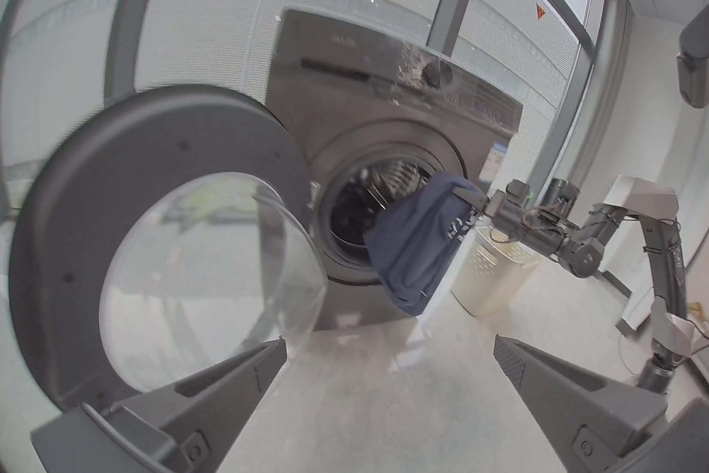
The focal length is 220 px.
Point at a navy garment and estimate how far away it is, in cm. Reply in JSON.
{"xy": [413, 241], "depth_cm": 44.0}
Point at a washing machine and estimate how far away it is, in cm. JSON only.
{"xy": [378, 115], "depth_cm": 39.4}
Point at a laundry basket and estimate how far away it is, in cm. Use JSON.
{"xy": [494, 271], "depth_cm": 85.2}
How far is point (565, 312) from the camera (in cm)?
115.8
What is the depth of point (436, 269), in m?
0.462
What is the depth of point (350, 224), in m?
0.696
